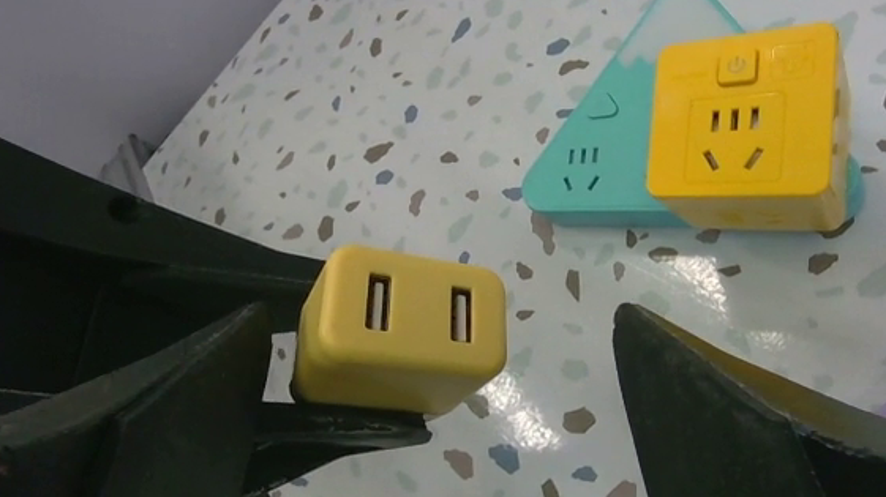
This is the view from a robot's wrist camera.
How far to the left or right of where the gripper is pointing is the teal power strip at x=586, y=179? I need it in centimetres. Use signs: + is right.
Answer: 7.0
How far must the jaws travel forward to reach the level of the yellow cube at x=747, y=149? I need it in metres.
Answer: 0.075
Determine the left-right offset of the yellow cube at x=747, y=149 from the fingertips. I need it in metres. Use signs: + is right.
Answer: 0.102
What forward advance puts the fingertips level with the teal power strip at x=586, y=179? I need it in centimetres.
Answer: 13.9
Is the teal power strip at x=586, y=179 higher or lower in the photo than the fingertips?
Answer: higher
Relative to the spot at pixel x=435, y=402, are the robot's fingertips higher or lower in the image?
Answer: higher
